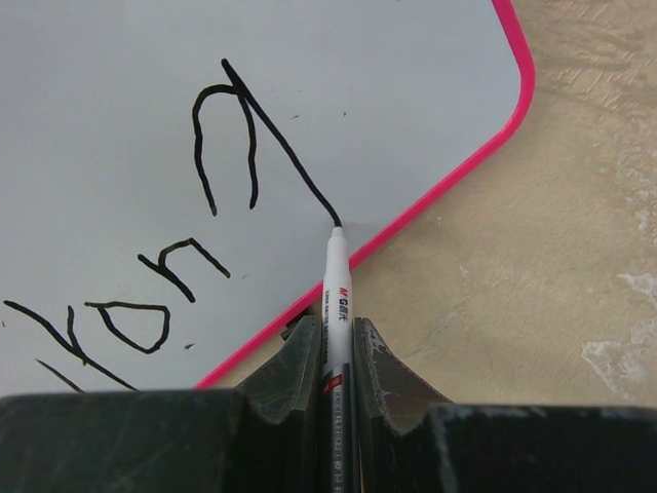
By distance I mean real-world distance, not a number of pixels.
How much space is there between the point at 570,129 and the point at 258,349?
18.5cm

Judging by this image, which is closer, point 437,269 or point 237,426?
point 237,426

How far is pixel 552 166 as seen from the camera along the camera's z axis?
205mm

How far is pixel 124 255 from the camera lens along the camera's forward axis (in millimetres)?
167

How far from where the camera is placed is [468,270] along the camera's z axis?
212 millimetres

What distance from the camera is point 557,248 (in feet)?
0.669

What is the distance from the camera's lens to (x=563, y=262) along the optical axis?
8.00 inches

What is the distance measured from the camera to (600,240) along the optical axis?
200 mm

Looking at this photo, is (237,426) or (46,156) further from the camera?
(46,156)

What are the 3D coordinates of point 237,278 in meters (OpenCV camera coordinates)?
(-0.037, 0.013, 0.186)

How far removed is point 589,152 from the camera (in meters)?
0.202

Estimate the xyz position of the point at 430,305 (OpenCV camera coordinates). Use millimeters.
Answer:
(50, 29, 215)

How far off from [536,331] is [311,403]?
0.541 feet

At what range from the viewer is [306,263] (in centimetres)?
19.0

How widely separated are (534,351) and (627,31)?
155 millimetres

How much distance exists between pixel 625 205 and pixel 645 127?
3.7 centimetres

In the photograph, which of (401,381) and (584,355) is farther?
(584,355)
